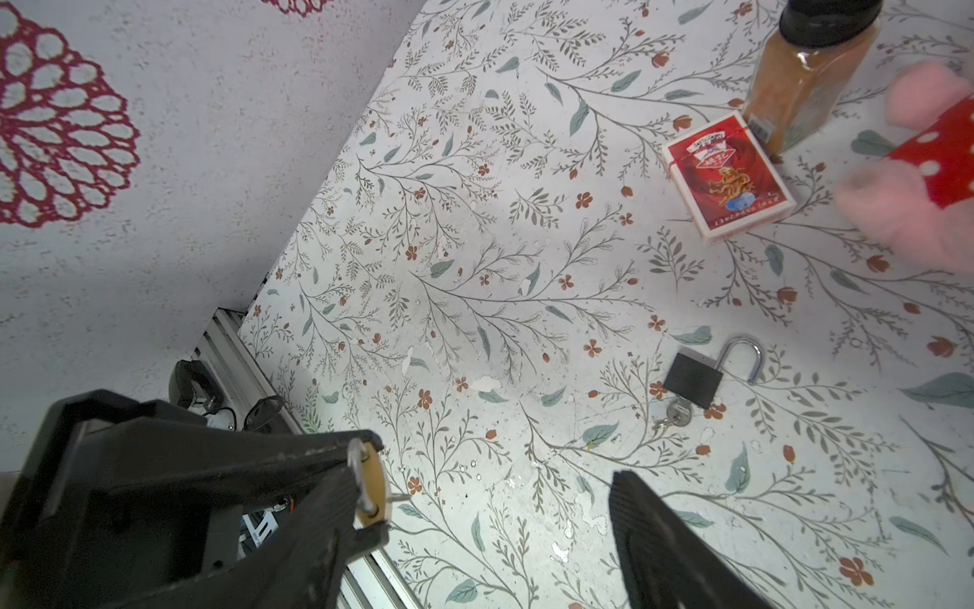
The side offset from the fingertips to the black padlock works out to 6.1 in right.
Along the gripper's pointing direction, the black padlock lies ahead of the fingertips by 5.3 in.
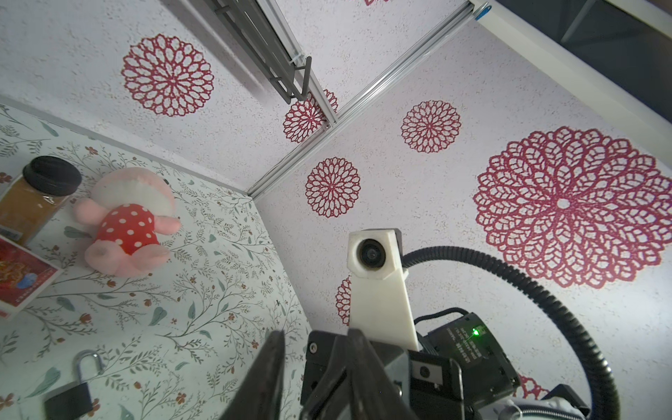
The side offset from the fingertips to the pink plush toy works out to 11.2 in left.
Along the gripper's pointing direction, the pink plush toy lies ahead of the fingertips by 10.6 in.
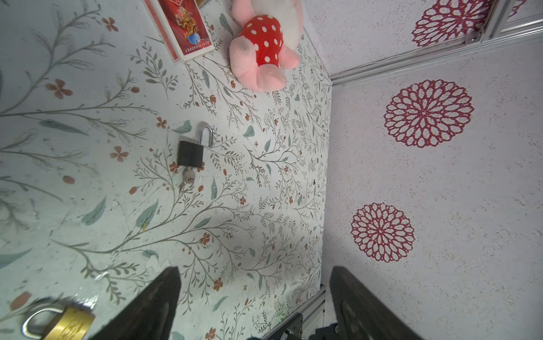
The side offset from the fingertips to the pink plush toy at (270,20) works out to 1.1 in right.
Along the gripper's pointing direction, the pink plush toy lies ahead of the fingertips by 11.5 in.
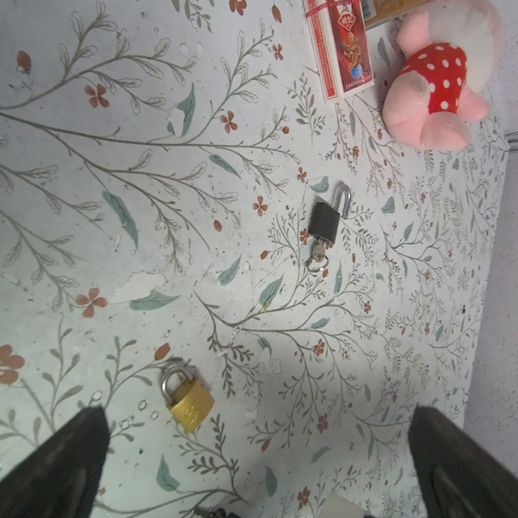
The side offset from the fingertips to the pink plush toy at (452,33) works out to 8.3 in right.
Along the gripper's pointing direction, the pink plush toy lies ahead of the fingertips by 13.4 in.
